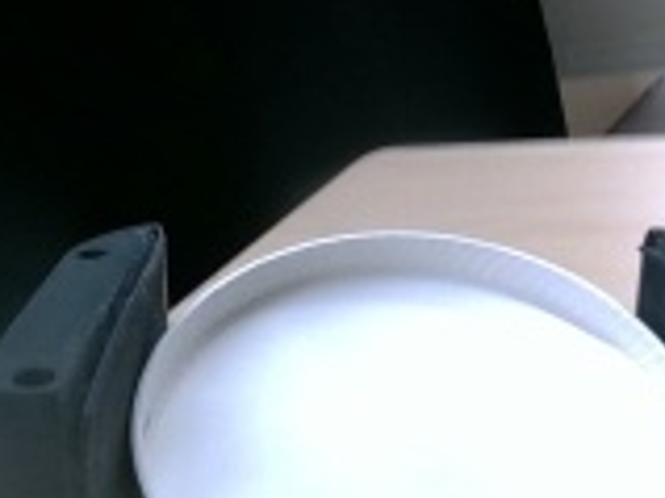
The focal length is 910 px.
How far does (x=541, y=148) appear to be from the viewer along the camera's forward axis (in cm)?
64.0

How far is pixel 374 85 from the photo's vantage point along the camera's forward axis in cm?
140.6

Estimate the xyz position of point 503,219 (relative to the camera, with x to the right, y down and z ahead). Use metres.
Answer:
(0.107, -0.019, 0.570)

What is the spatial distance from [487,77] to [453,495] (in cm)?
143.5

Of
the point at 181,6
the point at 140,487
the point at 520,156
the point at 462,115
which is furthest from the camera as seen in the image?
the point at 462,115

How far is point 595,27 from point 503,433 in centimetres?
185.2

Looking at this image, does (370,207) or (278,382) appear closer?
(278,382)

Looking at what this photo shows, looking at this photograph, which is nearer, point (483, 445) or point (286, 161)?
point (483, 445)

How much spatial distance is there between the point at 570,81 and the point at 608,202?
152.3 centimetres

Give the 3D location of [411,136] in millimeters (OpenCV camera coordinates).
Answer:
(125, -179, 1440)

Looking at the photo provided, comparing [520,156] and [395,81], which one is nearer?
[520,156]

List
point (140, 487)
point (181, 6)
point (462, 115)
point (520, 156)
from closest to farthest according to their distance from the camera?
point (140, 487) → point (520, 156) → point (181, 6) → point (462, 115)

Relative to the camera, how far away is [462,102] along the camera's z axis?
4.788ft

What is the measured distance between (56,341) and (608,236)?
18.23 inches

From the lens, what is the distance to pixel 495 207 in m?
0.591

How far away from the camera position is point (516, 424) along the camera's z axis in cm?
8.8

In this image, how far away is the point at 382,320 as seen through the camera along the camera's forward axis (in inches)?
3.98

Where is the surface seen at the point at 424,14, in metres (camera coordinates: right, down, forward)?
(0.142, -0.364, 1.409)

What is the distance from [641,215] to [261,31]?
93.9cm

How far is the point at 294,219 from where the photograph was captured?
712 millimetres

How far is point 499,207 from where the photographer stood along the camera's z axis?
0.589 m

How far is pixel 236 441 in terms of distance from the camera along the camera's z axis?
0.286ft

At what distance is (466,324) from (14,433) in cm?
5.0
